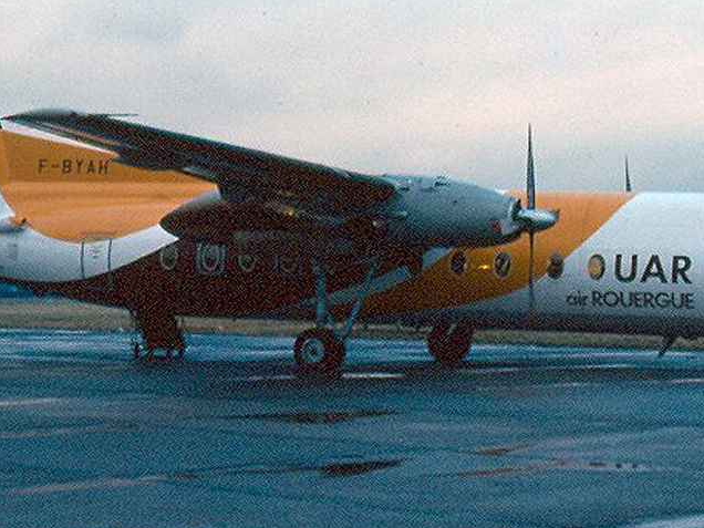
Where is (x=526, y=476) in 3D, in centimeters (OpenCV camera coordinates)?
(156, 190, 1266)

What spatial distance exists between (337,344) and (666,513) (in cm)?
1584

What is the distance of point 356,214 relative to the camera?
85.3ft

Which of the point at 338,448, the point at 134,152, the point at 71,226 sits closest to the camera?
the point at 338,448

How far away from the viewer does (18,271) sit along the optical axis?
1180 inches

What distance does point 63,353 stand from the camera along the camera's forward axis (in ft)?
112

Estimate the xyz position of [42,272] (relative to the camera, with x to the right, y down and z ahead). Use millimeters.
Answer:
(-6495, 186, 29780)

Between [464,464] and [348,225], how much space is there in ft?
43.0

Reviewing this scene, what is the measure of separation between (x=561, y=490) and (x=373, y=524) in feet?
7.52

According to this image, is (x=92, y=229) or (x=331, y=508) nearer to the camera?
(x=331, y=508)

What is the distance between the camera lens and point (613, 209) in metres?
27.5

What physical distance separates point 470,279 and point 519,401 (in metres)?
7.26

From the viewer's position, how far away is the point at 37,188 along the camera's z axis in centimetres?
3101

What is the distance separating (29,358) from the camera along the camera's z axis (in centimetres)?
3215

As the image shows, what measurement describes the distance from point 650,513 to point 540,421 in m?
7.00

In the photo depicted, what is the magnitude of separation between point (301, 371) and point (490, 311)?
157 inches

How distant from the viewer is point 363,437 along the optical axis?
15.8m

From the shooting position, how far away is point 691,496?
11.4m

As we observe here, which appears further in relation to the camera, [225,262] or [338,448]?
[225,262]

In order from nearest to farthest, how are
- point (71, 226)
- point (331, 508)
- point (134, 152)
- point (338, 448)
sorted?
point (331, 508), point (338, 448), point (134, 152), point (71, 226)

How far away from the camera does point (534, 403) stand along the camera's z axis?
2018 centimetres

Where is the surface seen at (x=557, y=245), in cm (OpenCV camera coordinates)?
(394, -36, 2716)
